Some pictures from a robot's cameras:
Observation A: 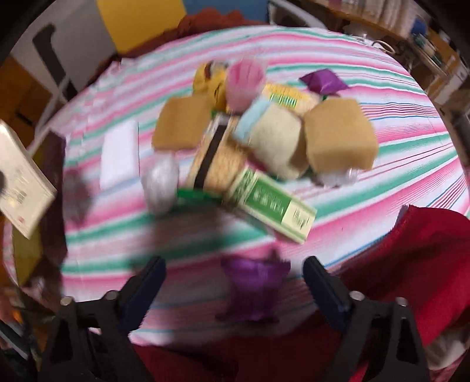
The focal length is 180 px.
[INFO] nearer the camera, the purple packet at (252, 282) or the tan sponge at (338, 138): The tan sponge.
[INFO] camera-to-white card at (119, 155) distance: 19.2 centimeters.
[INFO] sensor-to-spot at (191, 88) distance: 22.6 centimeters.
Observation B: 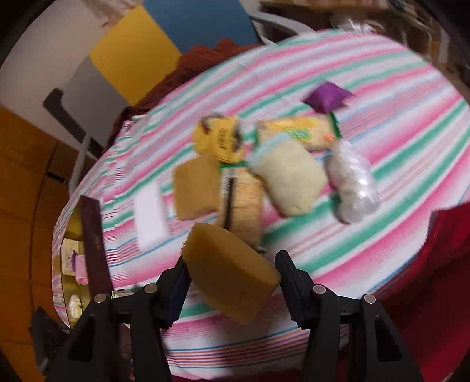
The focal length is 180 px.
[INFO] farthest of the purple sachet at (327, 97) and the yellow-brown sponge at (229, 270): The purple sachet.
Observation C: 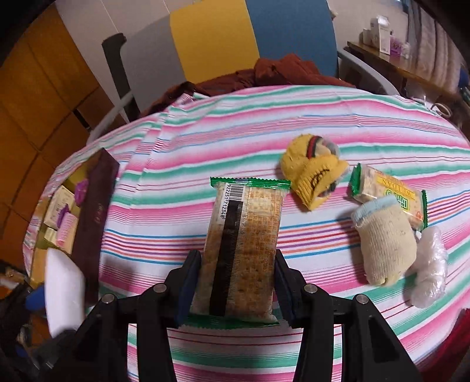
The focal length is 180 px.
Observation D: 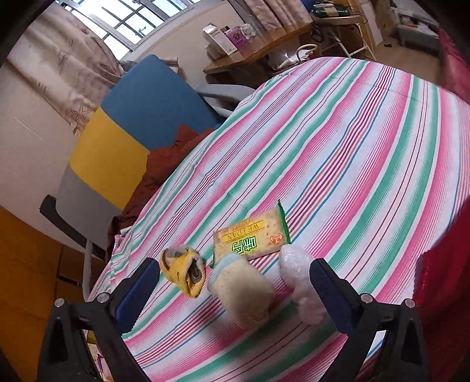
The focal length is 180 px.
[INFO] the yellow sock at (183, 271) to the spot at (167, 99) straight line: 83.7 centimeters.
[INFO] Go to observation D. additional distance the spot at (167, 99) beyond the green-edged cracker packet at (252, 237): 52.3 centimeters.
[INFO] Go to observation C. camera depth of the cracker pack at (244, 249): 11.2 centimeters.
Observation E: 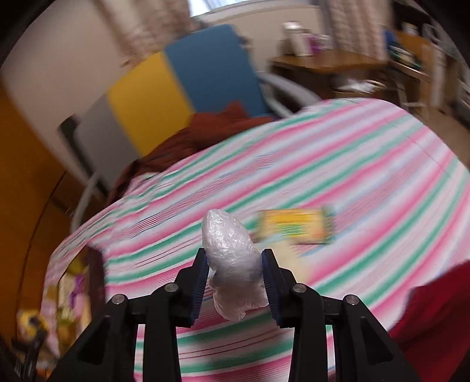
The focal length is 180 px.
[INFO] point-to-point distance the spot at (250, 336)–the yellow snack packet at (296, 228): 15.0 centimeters.
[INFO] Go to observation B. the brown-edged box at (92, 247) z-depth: 27.7 centimeters.
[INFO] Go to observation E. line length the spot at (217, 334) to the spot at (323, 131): 41.1 centimeters.
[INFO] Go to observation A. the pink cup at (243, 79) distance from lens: 12.6 centimeters.
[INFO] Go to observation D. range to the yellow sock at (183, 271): 21.3 centimeters.
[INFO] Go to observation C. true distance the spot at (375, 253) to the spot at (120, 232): 29.5 centimeters.
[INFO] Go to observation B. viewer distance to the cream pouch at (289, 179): 14.9 centimeters.
